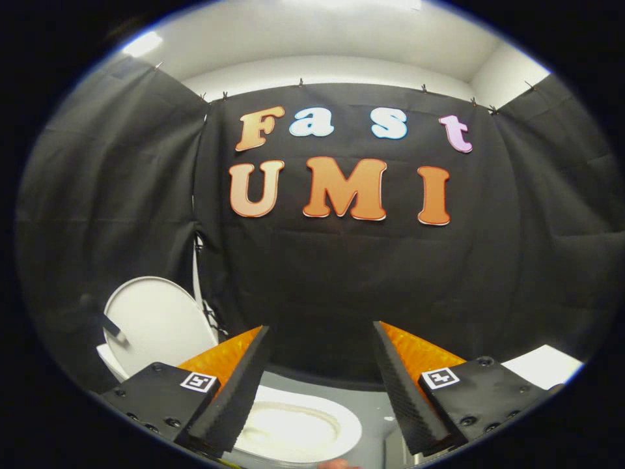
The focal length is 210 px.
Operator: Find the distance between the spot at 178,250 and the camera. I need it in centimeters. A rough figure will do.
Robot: About 113 cm from the camera.
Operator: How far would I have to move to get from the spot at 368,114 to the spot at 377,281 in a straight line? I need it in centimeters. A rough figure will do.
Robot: About 108 cm, straight-line.
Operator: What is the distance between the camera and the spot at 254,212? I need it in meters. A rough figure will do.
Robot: Maybe 1.19 m.
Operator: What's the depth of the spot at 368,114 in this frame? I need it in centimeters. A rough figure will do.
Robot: Looks like 100 cm.
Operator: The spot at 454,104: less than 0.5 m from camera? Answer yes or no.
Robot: No
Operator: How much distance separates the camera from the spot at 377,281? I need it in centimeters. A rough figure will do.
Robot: 104 cm or so.
